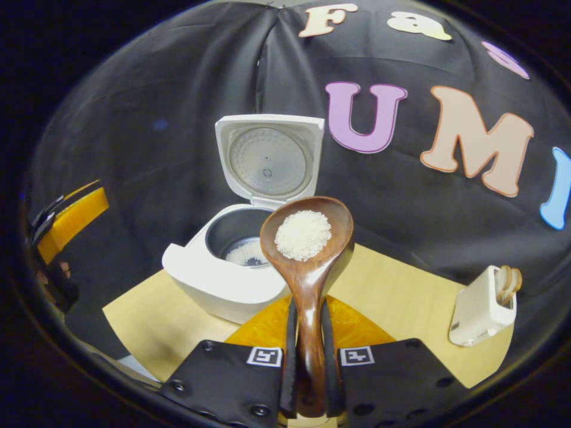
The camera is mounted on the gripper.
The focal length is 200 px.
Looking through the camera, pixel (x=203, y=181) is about 713 mm away.
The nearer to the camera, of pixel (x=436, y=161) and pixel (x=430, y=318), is pixel (x=430, y=318).
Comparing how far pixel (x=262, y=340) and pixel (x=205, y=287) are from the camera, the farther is pixel (x=205, y=287).
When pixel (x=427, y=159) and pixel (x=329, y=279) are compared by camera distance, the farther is pixel (x=427, y=159).
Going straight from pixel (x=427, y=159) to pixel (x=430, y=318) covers 514 mm.
